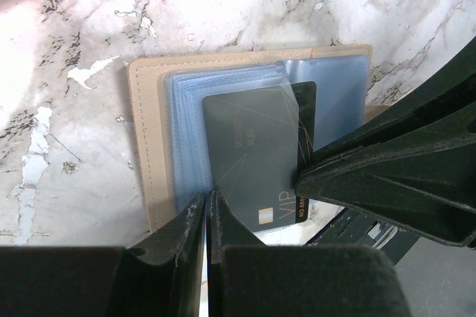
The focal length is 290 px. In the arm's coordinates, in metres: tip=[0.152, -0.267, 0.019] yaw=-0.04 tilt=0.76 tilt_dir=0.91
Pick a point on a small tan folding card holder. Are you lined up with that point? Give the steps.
Small tan folding card holder: at (148, 69)
Going straight down, the gripper lands at: (200, 192)
Gap right in the picture: about -0.028 m
Gap up in the picture: about 0.063 m
Picture right, in the arm's axes = (cos(yaw), sin(yaw)) = (cos(-0.04), sin(-0.04)) = (0.999, -0.040)
Picture up, in the arm's axes = (-sin(yaw), cos(yaw)) = (0.040, 0.999)
Move = gap right * picture right + gap up * picture up = -0.028 * (0.999, -0.040) + 0.063 * (0.040, 0.999) = (-0.025, 0.064) m
Goal = tip + move = (0.152, -0.267) + (-0.025, 0.064) = (0.127, -0.203) m
Distance to move = sqrt((-0.025)^2 + 0.064^2) = 0.069 m
Lined up (within 0.02 m)? 0.069 >= 0.02, so no
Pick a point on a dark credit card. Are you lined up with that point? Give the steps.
Dark credit card: at (259, 120)
Going straight down, the gripper lands at: (200, 192)
Gap right in the picture: about 0.023 m
Gap up in the picture: about 0.040 m
Picture right, in the arm's axes = (cos(yaw), sin(yaw)) = (cos(-0.04), sin(-0.04)) = (0.999, -0.040)
Picture up, in the arm's axes = (-sin(yaw), cos(yaw)) = (0.040, 0.999)
Move = gap right * picture right + gap up * picture up = 0.023 * (0.999, -0.040) + 0.040 * (0.040, 0.999) = (0.025, 0.039) m
Goal = tip + move = (0.152, -0.267) + (0.025, 0.039) = (0.177, -0.228) m
Distance to move = sqrt(0.025^2 + 0.039^2) = 0.046 m
Lined up (within 0.02 m)? 0.046 >= 0.02, so no
